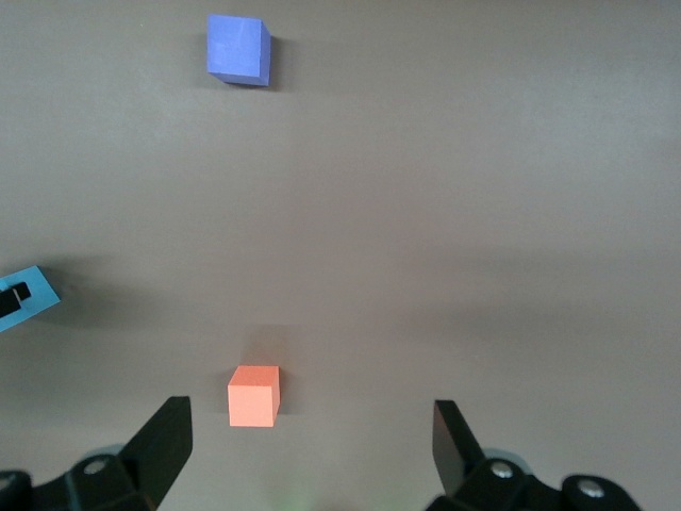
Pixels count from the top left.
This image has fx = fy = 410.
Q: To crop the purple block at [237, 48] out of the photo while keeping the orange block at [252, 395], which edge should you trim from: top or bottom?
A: Top
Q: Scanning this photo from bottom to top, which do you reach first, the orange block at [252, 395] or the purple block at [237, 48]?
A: The orange block
